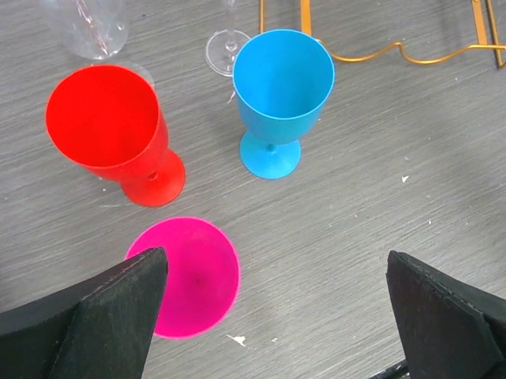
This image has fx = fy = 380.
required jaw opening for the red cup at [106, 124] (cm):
8.2
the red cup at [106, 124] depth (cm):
34.1
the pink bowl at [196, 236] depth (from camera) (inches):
12.0
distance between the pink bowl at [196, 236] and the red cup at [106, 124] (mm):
139
